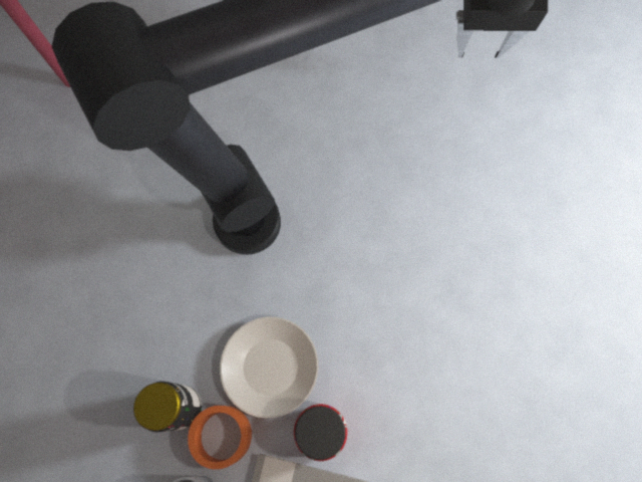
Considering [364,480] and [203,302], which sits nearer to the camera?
[364,480]

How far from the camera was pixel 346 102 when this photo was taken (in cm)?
109.3

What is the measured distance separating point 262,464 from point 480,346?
430 mm

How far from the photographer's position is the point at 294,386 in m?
0.91

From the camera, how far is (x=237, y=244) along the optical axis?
0.96m

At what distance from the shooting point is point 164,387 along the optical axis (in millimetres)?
778

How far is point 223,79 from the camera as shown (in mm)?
539

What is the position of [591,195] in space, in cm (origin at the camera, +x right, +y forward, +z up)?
(53.1, 102.0, 9.0)

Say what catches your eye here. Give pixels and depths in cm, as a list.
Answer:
- jar (167,407): 76.9 cm
- plate (269,367): 92.0 cm

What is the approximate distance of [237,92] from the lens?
1105 mm

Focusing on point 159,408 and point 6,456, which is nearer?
point 159,408

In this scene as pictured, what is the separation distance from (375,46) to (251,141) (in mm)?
350

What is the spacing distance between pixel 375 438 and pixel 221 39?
68.0 cm

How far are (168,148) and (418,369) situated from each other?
22.84 inches

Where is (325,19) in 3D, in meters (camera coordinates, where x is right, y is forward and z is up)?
(0.005, 0.535, 0.228)

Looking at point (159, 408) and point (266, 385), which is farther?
point (266, 385)

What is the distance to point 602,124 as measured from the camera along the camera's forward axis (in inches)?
42.09

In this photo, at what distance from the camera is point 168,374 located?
92.3 cm
